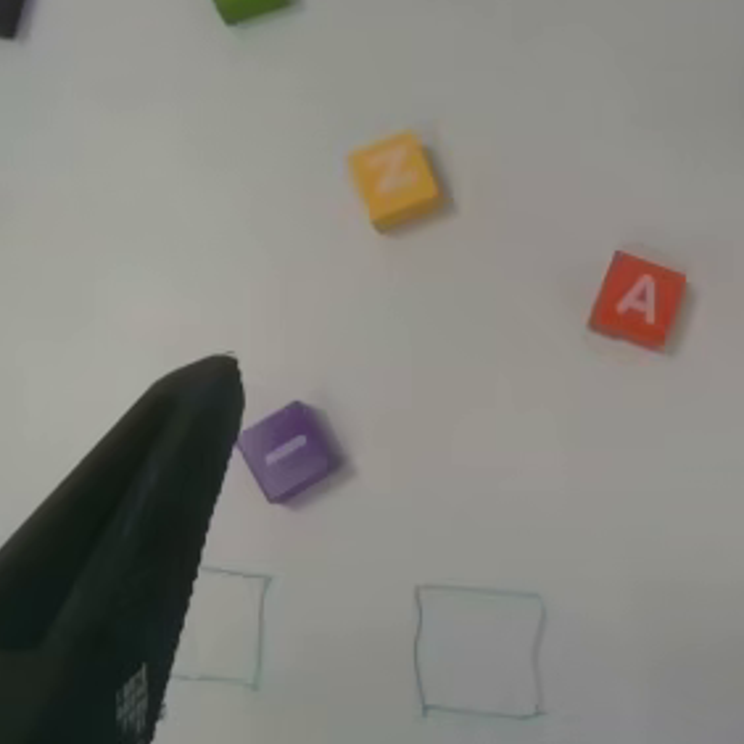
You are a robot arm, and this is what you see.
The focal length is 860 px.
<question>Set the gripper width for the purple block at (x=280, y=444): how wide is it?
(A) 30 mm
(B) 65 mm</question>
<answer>A</answer>
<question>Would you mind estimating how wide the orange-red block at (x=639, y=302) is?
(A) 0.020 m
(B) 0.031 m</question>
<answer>B</answer>
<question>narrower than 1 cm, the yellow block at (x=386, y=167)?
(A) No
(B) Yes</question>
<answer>A</answer>
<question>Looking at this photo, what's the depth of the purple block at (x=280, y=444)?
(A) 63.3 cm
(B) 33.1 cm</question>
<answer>B</answer>
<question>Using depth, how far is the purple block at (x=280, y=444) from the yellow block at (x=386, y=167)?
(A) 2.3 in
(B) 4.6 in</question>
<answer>B</answer>
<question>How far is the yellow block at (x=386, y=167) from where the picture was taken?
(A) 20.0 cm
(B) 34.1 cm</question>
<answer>B</answer>
